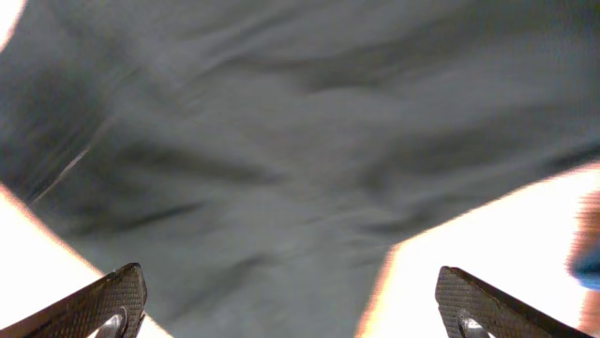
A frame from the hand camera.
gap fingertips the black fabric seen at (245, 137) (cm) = 15.8
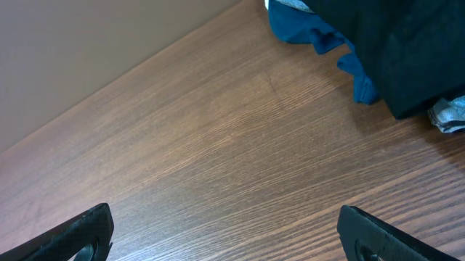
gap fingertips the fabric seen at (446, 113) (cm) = 19.2
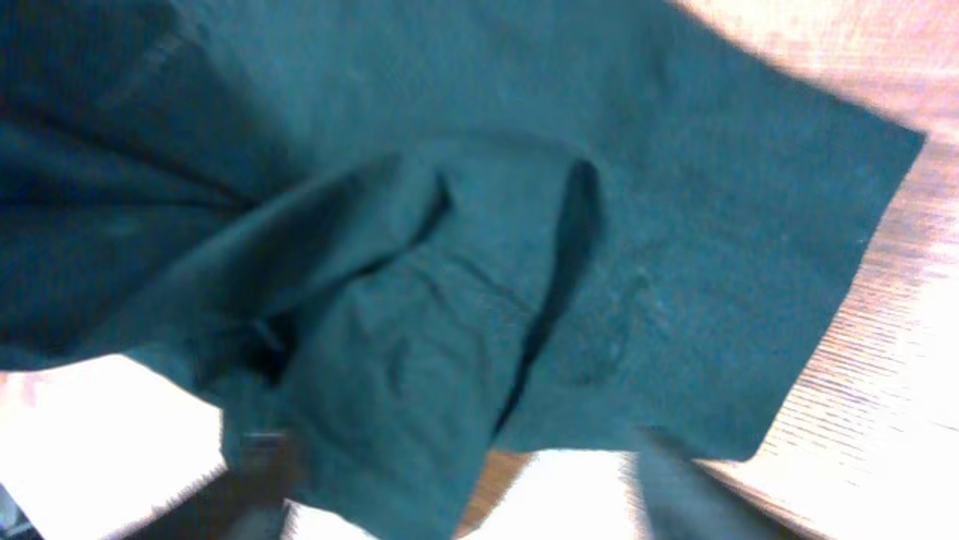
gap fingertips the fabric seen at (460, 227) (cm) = 13.3
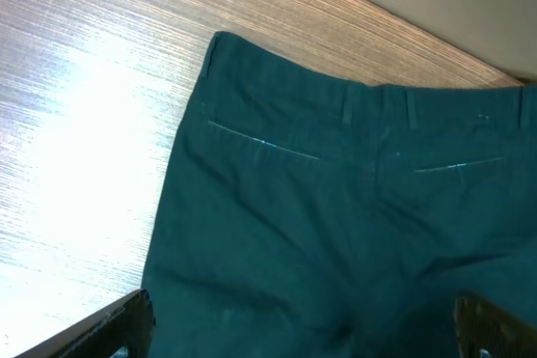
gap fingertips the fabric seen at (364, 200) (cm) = 31.0
